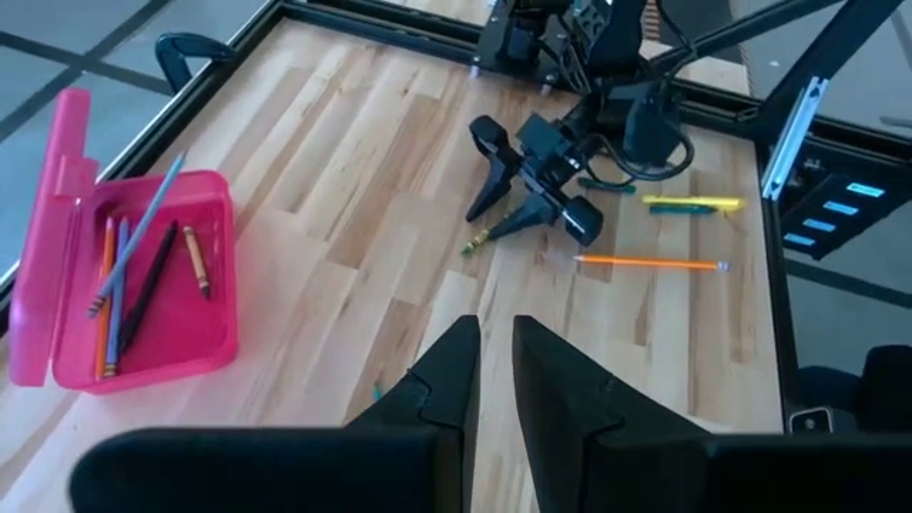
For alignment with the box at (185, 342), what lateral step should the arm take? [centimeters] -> Approximately 27 cm to the left.
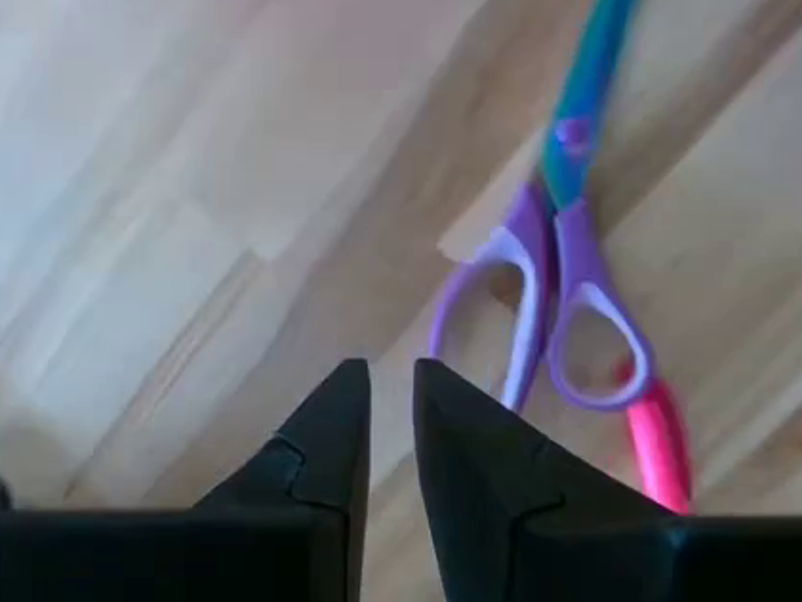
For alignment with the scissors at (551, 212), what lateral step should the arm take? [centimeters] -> Approximately 6 cm to the right.
